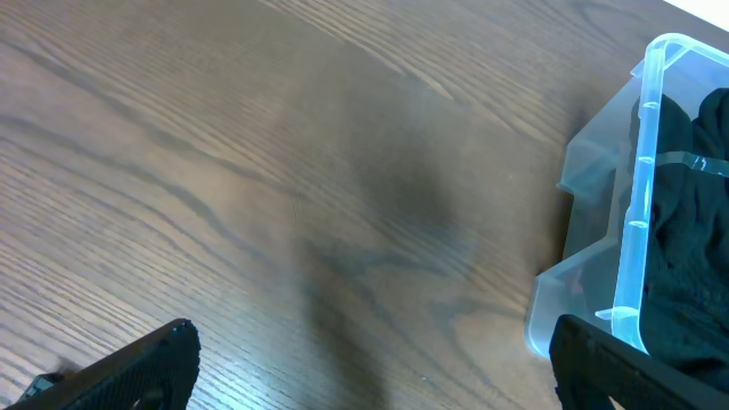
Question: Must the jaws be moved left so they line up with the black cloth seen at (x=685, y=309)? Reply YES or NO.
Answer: NO

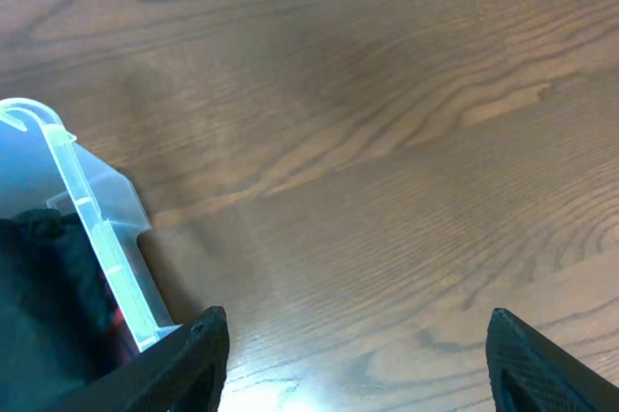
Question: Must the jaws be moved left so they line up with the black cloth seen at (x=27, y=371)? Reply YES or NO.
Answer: YES

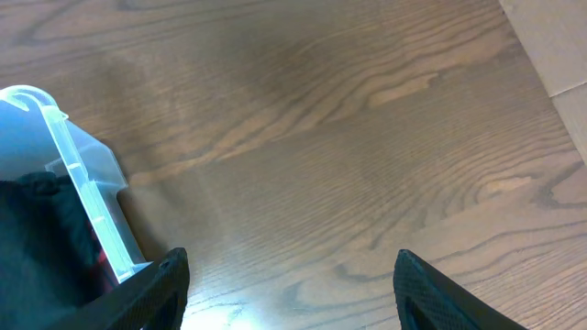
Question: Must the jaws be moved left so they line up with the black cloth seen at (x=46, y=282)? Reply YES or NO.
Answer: YES

